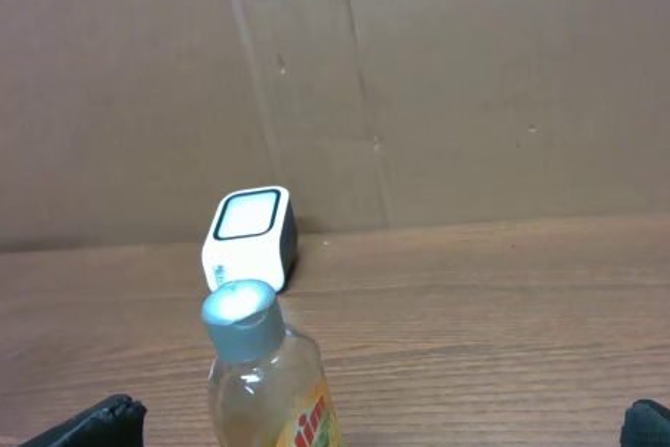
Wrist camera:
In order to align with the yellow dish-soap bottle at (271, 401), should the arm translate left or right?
left
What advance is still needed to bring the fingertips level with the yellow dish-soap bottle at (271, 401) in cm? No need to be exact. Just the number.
9
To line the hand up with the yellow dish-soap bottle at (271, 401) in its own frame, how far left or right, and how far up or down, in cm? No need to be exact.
5 left and 8 down
